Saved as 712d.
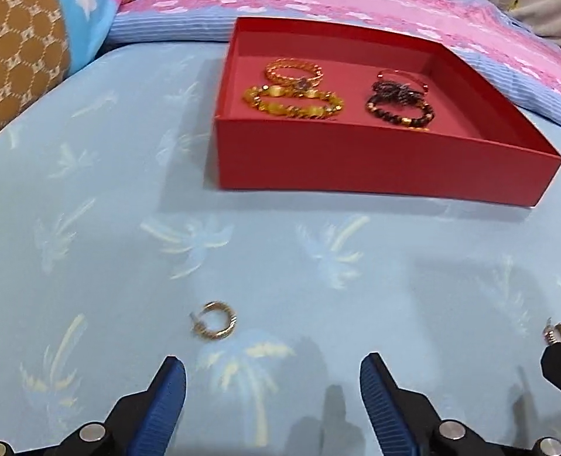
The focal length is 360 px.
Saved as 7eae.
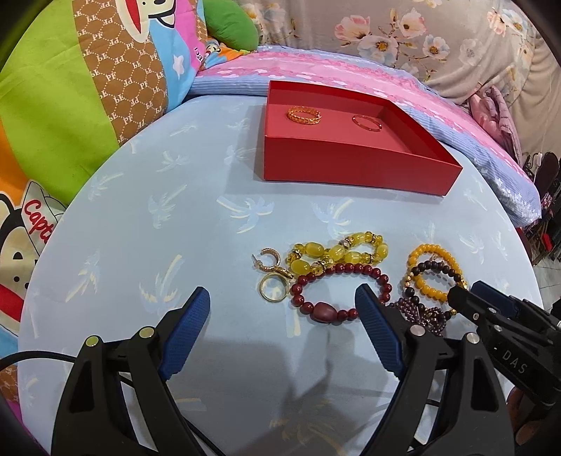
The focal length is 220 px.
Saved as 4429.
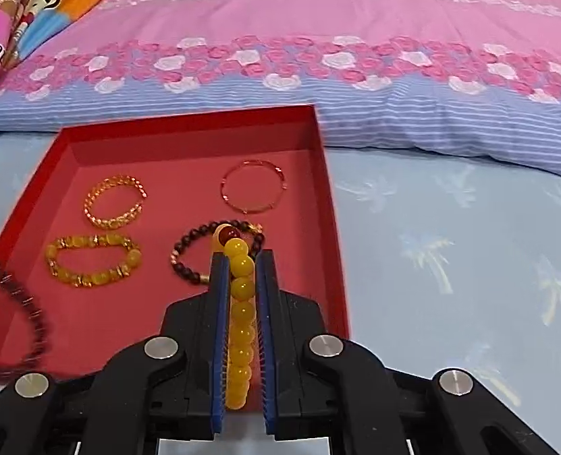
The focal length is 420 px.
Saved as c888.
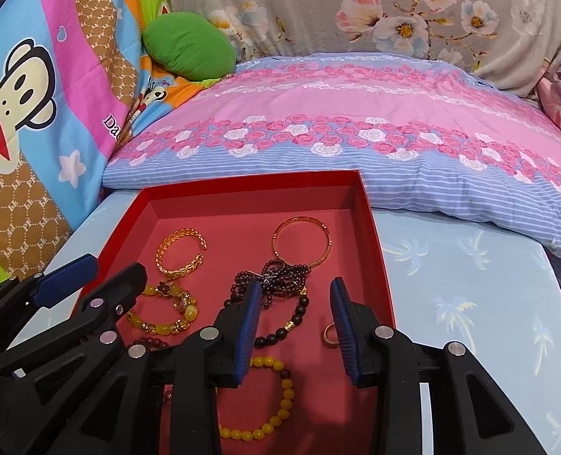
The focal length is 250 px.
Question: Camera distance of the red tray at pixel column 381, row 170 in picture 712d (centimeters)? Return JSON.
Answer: {"result_cm": 20.8}

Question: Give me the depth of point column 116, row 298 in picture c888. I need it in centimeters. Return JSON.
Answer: {"result_cm": 9.8}

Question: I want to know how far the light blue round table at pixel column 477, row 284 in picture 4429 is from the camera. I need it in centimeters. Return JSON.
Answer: {"result_cm": 27.0}

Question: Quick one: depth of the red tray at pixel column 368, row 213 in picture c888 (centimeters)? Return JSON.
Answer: {"result_cm": 18.1}

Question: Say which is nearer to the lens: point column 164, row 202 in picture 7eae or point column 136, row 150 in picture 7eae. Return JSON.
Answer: {"result": "point column 164, row 202 in picture 7eae"}

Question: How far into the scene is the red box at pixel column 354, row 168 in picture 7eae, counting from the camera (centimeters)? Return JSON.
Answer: {"result_cm": 19.7}

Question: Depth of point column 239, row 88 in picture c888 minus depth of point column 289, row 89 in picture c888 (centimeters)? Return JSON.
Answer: {"result_cm": 7.5}

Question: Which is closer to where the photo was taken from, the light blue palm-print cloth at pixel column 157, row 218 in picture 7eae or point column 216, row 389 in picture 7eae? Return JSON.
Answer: {"result": "point column 216, row 389 in picture 7eae"}

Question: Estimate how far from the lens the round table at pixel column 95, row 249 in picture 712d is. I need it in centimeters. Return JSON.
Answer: {"result_cm": 17.8}

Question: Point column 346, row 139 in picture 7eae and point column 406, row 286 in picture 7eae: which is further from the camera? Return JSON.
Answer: {"result": "point column 346, row 139 in picture 7eae"}

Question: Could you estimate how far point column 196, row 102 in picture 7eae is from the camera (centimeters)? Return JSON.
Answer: {"result_cm": 36.4}

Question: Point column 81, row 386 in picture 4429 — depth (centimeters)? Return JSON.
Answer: {"result_cm": 7.3}

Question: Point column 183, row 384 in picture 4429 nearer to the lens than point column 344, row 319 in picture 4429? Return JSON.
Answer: {"result": true}

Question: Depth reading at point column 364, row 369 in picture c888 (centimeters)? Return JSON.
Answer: {"result_cm": 6.2}

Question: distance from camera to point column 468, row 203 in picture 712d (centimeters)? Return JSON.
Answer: {"result_cm": 22.8}

